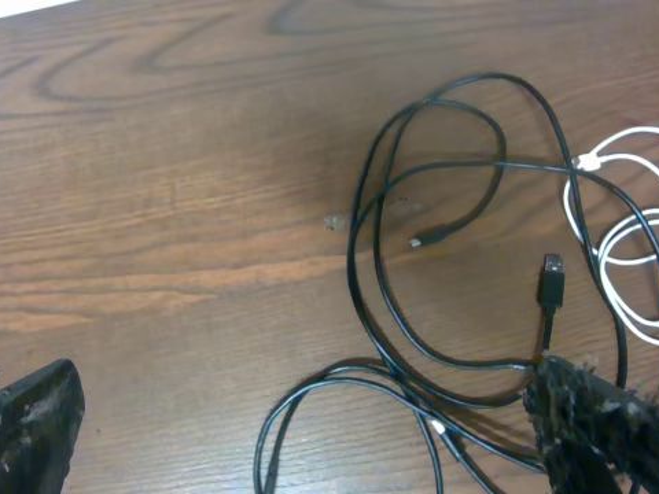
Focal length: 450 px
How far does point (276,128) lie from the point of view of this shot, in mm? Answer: 400 mm
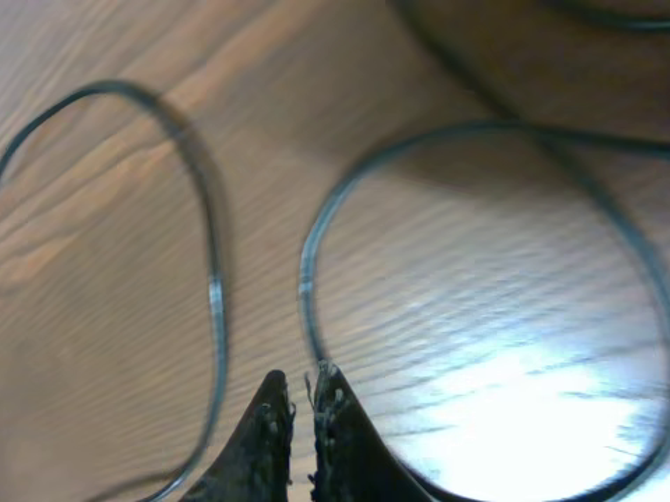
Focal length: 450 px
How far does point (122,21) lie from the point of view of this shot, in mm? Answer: 216 mm
